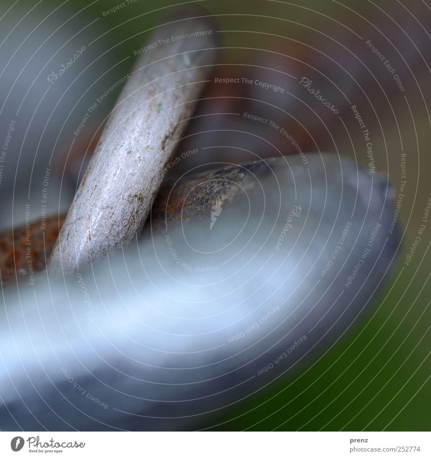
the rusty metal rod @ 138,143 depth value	2.4 inches
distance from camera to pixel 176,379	2.3 inches
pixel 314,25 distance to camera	3.0 inches
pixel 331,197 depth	2.3 inches
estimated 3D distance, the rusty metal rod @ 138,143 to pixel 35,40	1.1 inches
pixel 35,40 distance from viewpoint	3.1 inches
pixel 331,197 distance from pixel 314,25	1.1 inches
